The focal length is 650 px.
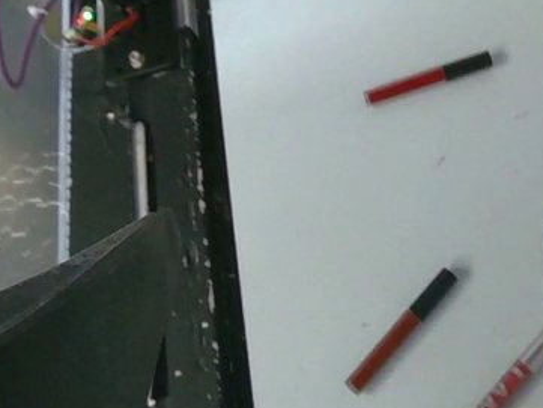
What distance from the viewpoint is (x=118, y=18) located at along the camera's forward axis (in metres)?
0.616

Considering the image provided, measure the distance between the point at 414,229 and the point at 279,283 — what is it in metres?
0.109

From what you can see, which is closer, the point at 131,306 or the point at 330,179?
the point at 131,306

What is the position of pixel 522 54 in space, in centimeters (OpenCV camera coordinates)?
(19.7, -11.7, 48.2)

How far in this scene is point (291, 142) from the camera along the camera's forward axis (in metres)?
0.527

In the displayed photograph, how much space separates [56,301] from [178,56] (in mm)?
511

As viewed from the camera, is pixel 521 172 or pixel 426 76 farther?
pixel 426 76

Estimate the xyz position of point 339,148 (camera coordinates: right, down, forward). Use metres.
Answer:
(0.055, -0.044, 0.511)

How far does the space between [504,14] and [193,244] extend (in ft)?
1.020

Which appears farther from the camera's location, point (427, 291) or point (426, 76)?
point (426, 76)

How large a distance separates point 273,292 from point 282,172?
3.76 inches

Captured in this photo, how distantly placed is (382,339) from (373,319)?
19 millimetres

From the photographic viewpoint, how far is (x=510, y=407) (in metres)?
0.412

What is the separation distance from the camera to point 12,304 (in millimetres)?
99

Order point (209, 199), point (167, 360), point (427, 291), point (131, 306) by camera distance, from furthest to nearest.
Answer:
point (209, 199) → point (167, 360) → point (427, 291) → point (131, 306)

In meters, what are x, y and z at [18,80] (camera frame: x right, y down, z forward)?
(-0.234, -0.117, 0.641)

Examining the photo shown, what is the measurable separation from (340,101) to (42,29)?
1.044ft

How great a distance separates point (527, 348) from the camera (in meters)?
0.413

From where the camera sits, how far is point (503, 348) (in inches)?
16.71

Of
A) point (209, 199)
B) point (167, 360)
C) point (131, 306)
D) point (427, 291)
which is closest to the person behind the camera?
point (131, 306)

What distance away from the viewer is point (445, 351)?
43.6 cm

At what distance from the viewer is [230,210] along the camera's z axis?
21.01 inches

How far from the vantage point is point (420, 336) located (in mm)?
445
